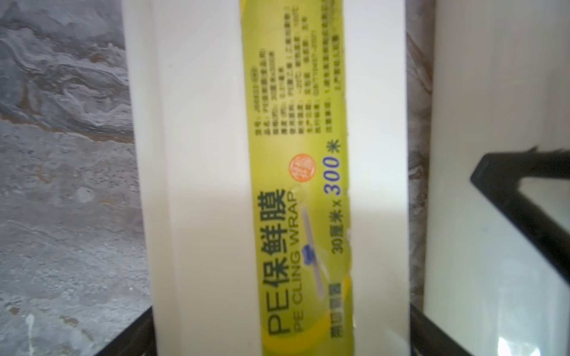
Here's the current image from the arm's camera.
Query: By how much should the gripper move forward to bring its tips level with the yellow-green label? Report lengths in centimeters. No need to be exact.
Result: ~1 cm.
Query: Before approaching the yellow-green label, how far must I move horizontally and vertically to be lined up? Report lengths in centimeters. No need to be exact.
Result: Right: 0 cm, up: 10 cm.
